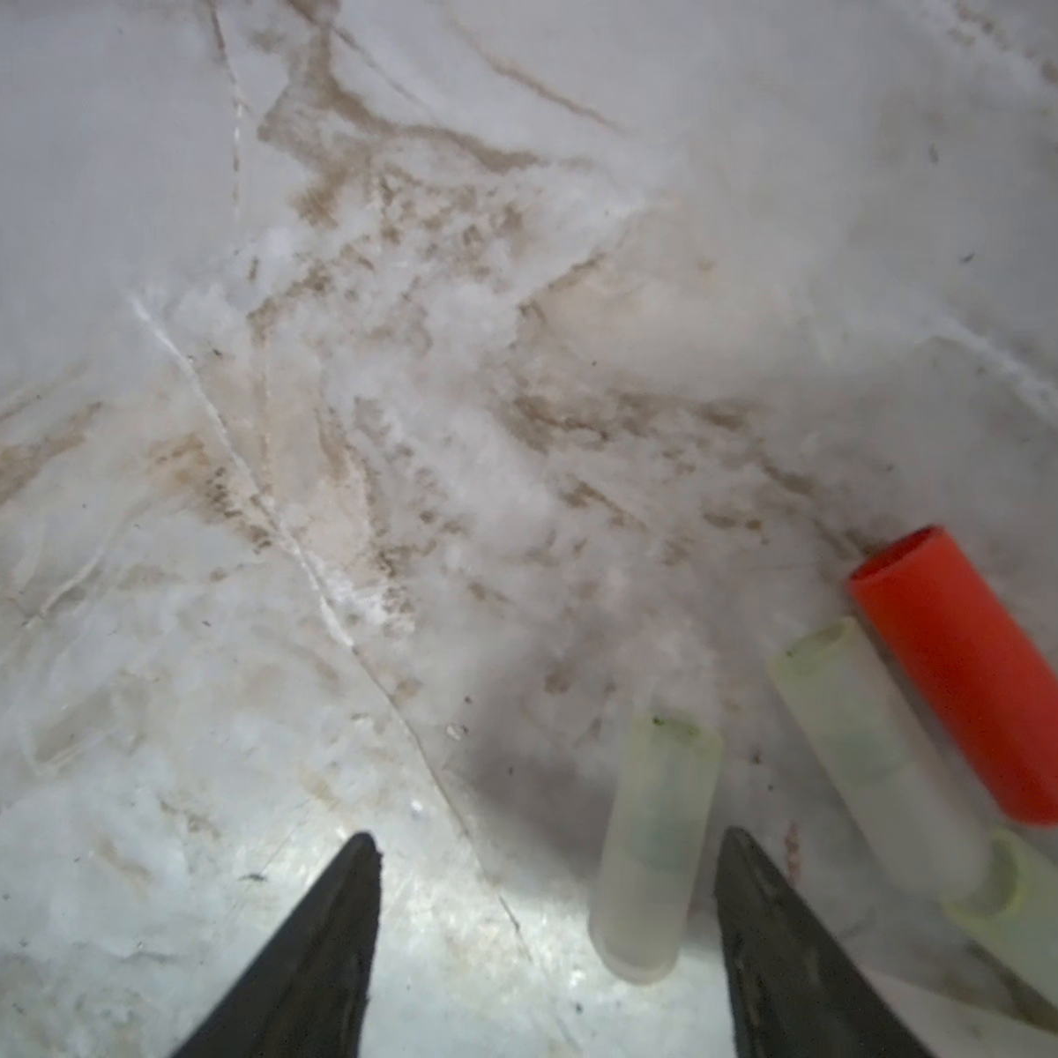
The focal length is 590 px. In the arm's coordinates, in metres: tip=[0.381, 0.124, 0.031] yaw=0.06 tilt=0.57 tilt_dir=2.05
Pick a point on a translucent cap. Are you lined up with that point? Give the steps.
Translucent cap: at (655, 843)
Going straight down, the gripper lands at: (561, 823)
Gap right in the picture ≈ 0.017 m
Gap up in the picture ≈ -0.002 m
Picture right, in the arm's axes = (cos(yaw), sin(yaw)) = (cos(0.06), sin(0.06)) = (0.998, 0.060)
Picture up, in the arm's axes = (-sin(yaw), cos(yaw)) = (-0.060, 0.998)
Move = gap right * picture right + gap up * picture up = 0.017 * (0.998, 0.060) + (-0.002) * (-0.060, 0.998) = (0.017, -0.001) m
New position = tip + move = (0.381, 0.124) + (0.017, -0.001) = (0.398, 0.123) m
Distance to move = sqrt(0.017^2 + (-0.001)^2) = 0.017 m
Lined up (within 0.02 m)? 0.017 < 0.02, so yes
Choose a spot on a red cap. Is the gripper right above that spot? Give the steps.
Red cap: at (983, 673)
Going straight down, the gripper lands at: (561, 823)
Gap right in the picture ≈ 0.062 m
Gap up in the picture ≈ 0.030 m
Picture right, in the arm's axes = (cos(yaw), sin(yaw)) = (cos(0.06), sin(0.06)) = (0.998, 0.060)
Picture up, in the arm's axes = (-sin(yaw), cos(yaw)) = (-0.060, 0.998)
Move = gap right * picture right + gap up * picture up = 0.062 * (0.998, 0.060) + 0.030 * (-0.060, 0.998) = (0.060, 0.034) m
New position = tip + move = (0.381, 0.124) + (0.060, 0.034) = (0.441, 0.158) m
Distance to move = sqrt(0.060^2 + 0.034^2) = 0.069 m
Lined up (within 0.02 m)? 0.069 >= 0.02, so no
